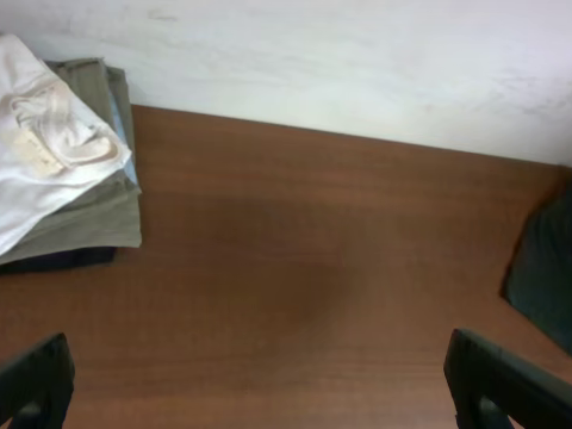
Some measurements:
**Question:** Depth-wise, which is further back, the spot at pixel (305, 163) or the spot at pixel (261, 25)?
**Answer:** spot at pixel (305, 163)

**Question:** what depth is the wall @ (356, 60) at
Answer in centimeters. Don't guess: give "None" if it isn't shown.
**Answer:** 56.2

